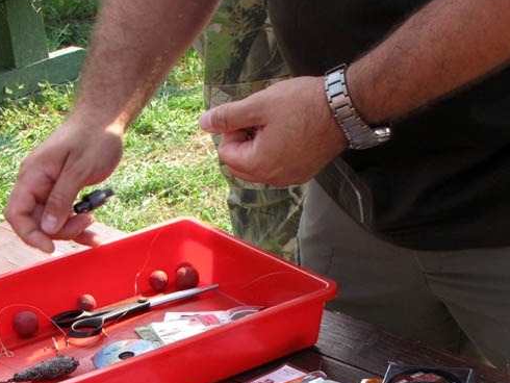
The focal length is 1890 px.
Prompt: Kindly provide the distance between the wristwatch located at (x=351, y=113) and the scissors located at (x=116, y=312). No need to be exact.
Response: 0.3 m

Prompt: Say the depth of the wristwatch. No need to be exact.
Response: 1.4 m

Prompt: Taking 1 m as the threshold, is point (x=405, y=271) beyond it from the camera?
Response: Yep

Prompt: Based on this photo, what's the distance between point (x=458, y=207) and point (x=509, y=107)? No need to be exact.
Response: 0.1 m

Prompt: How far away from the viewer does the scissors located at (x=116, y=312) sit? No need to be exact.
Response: 1.6 m

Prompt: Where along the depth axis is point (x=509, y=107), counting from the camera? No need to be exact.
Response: 1.5 m

